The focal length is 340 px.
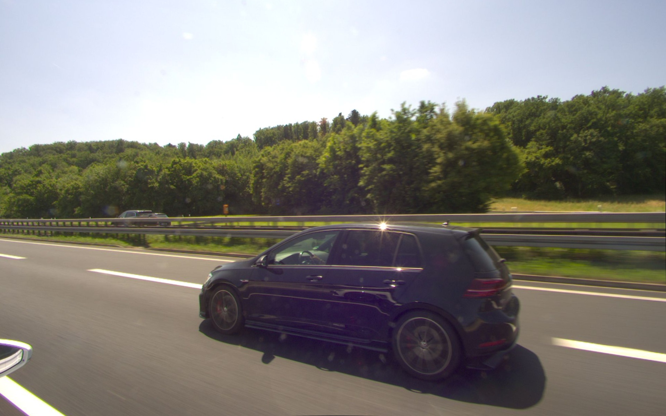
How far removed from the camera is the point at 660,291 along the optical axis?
23.9 feet

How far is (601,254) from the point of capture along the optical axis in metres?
8.80

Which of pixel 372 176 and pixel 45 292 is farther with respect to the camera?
pixel 372 176

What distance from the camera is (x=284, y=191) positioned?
5239 centimetres

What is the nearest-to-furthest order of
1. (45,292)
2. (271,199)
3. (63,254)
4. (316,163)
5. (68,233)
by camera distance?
1. (45,292)
2. (63,254)
3. (68,233)
4. (316,163)
5. (271,199)

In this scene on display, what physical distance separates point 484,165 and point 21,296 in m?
31.5

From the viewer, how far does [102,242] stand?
67.9 feet

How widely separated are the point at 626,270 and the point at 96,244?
81.9 ft

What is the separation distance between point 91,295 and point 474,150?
2981cm

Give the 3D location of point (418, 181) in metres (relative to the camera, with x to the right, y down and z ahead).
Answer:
(8.33, -3.10, 33.32)

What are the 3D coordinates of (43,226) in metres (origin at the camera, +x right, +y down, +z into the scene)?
(-23.42, 0.98, 27.51)

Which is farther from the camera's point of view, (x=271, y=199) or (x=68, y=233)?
(x=271, y=199)

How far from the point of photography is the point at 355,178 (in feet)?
144

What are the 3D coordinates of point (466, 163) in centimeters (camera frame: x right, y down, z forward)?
(1194, -437, 3049)

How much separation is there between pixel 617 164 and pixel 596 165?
193 inches

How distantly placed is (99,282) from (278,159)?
157ft

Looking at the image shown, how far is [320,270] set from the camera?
147 inches

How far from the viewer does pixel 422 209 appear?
117 feet

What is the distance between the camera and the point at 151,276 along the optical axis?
29.9ft

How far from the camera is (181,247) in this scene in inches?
653

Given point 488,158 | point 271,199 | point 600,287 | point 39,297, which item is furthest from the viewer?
point 271,199

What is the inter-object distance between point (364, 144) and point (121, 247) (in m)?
25.6

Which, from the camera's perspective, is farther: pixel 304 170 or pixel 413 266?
pixel 304 170
